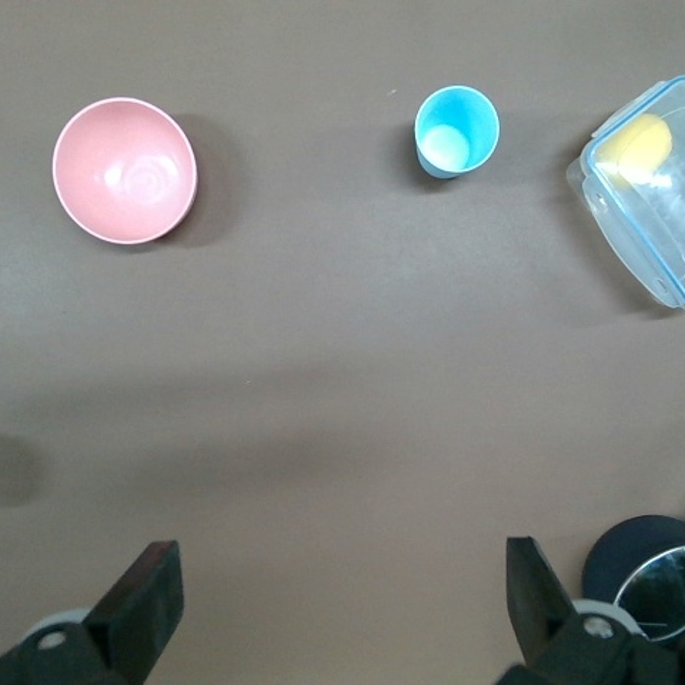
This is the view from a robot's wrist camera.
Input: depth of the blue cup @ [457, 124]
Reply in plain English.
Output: Depth: 0.554 m.
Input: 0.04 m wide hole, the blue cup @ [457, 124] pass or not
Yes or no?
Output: no
